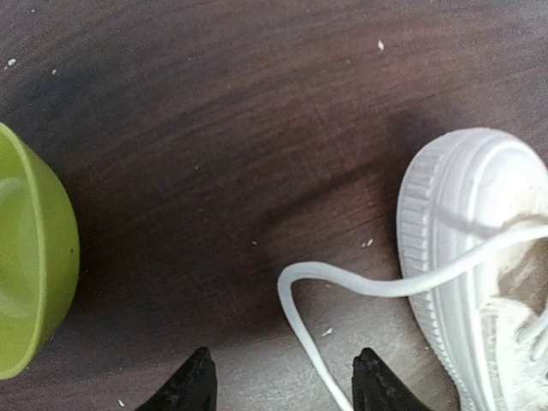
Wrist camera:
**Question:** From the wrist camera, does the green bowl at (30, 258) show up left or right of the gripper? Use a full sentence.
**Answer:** To line up with the green bowl at (30, 258), the gripper must shift left.

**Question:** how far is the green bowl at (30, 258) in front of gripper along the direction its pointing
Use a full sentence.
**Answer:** To be level with the green bowl at (30, 258), the gripper must still advance 0.027 m.

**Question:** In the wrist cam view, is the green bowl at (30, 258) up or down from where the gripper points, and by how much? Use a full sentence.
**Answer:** To bring the jaws onto the green bowl at (30, 258) vertically in the wrist view, the gripper should travel 0.020 m up.

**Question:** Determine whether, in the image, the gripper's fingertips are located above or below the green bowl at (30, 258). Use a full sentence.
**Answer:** In the image, the gripper's fingertips are below the green bowl at (30, 258).

